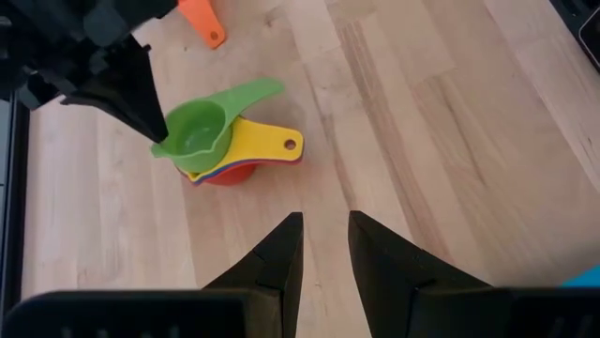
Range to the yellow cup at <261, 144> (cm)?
27.8 cm
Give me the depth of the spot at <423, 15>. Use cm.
30.9 cm
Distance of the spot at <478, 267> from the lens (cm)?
24.4 cm
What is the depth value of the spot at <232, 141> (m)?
0.283 m
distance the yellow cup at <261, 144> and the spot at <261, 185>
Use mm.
68 mm
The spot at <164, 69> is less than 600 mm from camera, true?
yes
